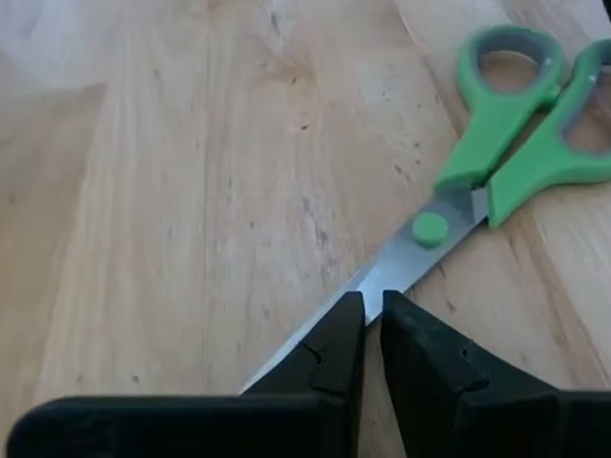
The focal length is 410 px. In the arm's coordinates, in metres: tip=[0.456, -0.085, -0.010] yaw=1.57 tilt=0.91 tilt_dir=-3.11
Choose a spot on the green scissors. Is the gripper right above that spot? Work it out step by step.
Green scissors: pixel (507, 140)
Going straight down, the gripper lands at: (368, 305)
Gap right in the image ~ 0.043 m
Gap up in the image ~ 0.046 m
Image right, in the arm's axes = (cos(yaw), sin(yaw)) = (cos(1.57), sin(1.57)) = (0.001, 1.000)
Image up, in the arm's axes = (-sin(yaw), cos(yaw)) = (-1.000, 0.001)
Move = gap right * image right + gap up * image up = 0.043 * (0.001, 1.000) + 0.046 * (-1.000, 0.001) = (-0.046, 0.043) m
Goal = tip + move = (0.456, -0.085) + (-0.046, 0.043) = (0.410, -0.042) m
Distance to move = sqrt((-0.046)**2 + 0.043**2) = 0.063 m
Lined up (within 0.02 m)? 0.063 >= 0.02, so no
